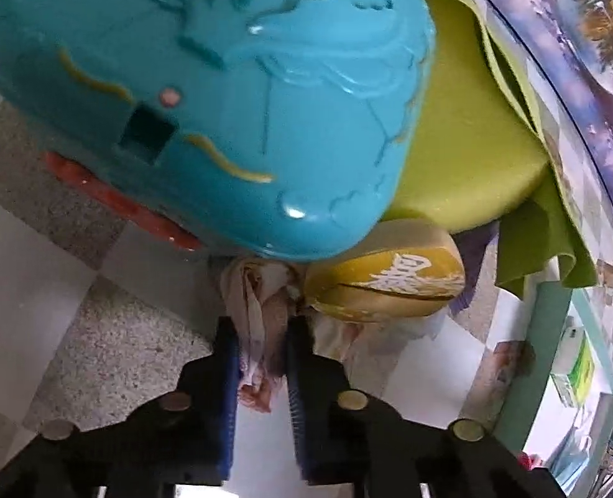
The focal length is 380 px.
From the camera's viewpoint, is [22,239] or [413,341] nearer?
[22,239]

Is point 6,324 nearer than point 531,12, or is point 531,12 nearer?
point 6,324

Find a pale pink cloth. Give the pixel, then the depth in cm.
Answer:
[259, 295], 11.8 cm

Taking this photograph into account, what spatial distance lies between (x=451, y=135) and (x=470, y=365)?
152mm

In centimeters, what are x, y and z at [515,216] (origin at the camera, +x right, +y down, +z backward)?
(7.8, -1.1, -12.6)

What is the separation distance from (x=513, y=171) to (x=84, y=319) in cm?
14.0

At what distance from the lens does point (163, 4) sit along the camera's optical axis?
4.3 centimetres

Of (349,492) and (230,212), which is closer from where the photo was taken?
(230,212)

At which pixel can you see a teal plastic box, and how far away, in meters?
(197, 53), 0.046 meters

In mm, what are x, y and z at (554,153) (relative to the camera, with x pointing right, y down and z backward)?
(237, -84, -297)

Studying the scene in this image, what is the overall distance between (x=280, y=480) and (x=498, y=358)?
0.160m

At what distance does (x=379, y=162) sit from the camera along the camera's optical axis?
62 millimetres

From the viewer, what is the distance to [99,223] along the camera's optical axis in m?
0.114

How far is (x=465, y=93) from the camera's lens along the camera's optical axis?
4.19 inches

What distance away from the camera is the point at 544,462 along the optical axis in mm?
263

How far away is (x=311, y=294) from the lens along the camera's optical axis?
0.375ft

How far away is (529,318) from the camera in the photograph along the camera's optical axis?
24.4cm

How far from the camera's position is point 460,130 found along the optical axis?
0.104m

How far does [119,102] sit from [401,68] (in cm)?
5.2
